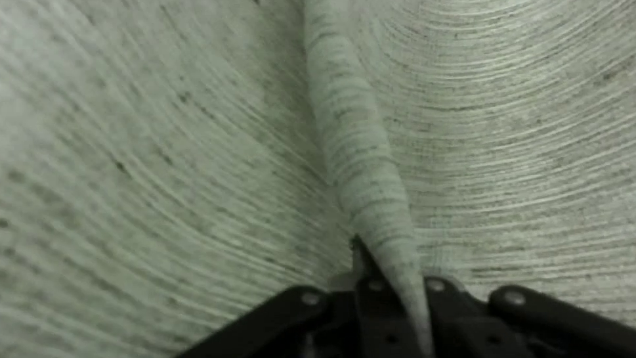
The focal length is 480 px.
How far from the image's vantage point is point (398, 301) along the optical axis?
0.121m

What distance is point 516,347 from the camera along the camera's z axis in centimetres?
9.6

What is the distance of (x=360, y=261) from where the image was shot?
14.6 cm

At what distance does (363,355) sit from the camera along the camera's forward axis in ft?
0.303

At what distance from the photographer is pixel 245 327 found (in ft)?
0.348

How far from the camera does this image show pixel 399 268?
13.0 centimetres

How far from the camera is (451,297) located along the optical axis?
0.123 m

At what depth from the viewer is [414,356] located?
0.304ft

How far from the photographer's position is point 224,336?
4.05 inches

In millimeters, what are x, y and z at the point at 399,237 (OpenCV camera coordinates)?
(22, 16, 134)
